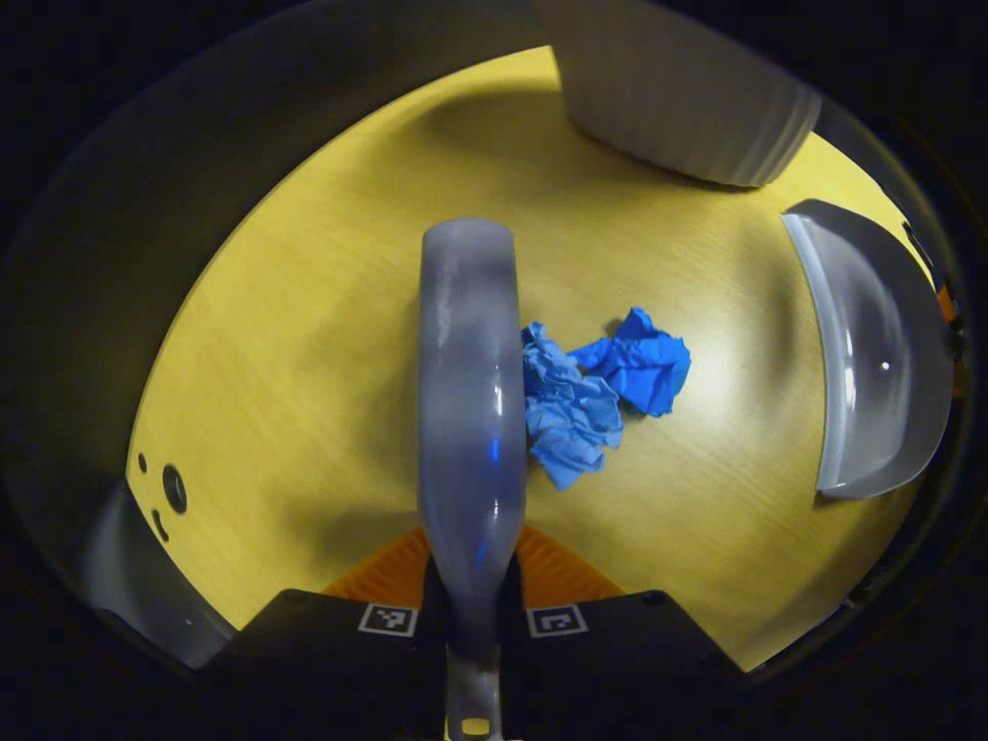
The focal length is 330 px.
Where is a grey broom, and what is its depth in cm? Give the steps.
Pixel: (470, 391)
Opposite edges: (419, 479), (525, 479)
Size in the image = 525 − 419 = 106 px
Real size ≈ 3.6 cm
Depth = focal length × real size ÷ size in the image = 330 × 3.6 ÷ 106 = 11.2 cm
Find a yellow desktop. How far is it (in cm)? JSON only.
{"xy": [302, 351], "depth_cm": 18.4}
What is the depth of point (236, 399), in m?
0.189
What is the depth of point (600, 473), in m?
0.146
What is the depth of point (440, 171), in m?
0.192
